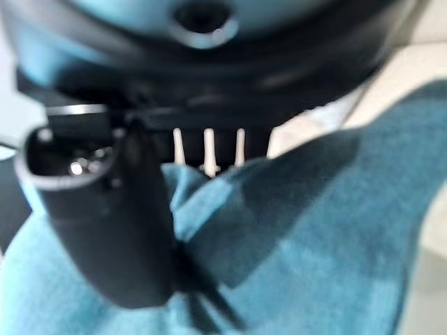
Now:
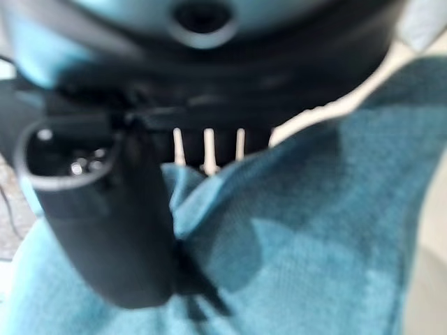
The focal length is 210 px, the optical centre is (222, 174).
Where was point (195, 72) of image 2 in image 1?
on the gripper
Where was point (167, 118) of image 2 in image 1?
on the gripper
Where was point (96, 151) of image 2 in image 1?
on the gripper
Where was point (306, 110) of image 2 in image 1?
on the gripper
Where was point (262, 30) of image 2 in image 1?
on the gripper
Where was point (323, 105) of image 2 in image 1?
on the gripper
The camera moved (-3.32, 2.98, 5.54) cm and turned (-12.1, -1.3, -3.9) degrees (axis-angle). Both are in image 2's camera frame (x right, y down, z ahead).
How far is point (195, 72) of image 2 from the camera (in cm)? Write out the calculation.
Same point in image 1: it moves with the camera, so can't triangulate
Estimated depth: about 5.3 cm
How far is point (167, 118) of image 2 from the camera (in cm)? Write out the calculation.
Same point in image 1: it moves with the camera, so can't triangulate
Estimated depth: about 7.1 cm
